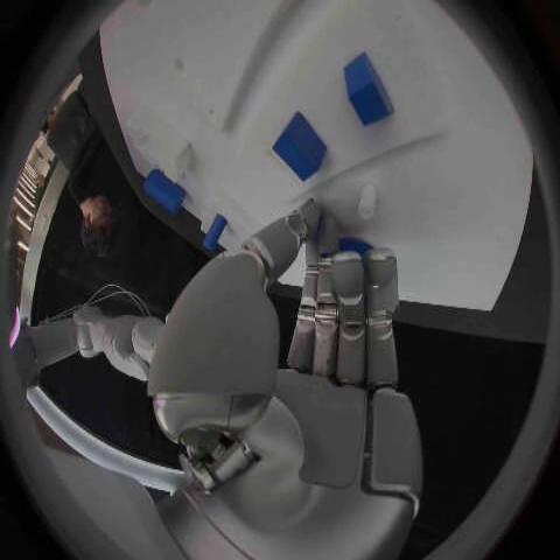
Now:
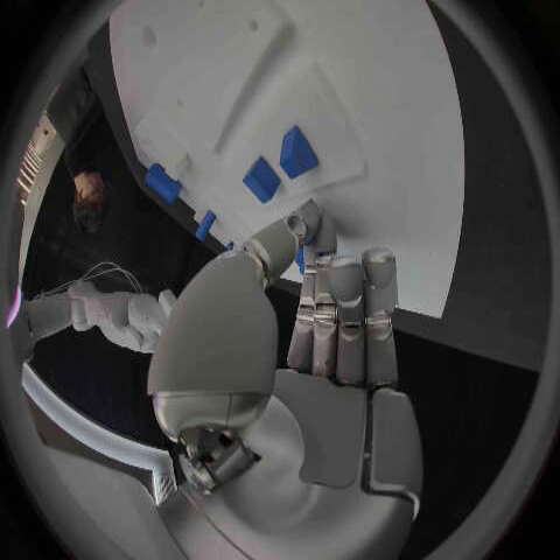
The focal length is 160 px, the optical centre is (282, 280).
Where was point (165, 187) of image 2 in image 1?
[165, 194]
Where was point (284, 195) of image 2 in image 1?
[328, 170]
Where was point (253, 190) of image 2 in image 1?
[289, 160]
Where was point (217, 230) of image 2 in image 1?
[228, 238]
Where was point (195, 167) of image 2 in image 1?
[199, 160]
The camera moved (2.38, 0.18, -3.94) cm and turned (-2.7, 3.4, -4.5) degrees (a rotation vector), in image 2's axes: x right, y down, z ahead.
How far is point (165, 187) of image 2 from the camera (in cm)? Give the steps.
In image 1: (165, 194)
Lens distortion: too large to triangulate
Depth by eye ≈ 20.7 cm
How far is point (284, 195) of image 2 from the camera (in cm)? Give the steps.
In image 1: (328, 170)
Lens distortion: too large to triangulate
Depth by eye ≈ 12.3 cm
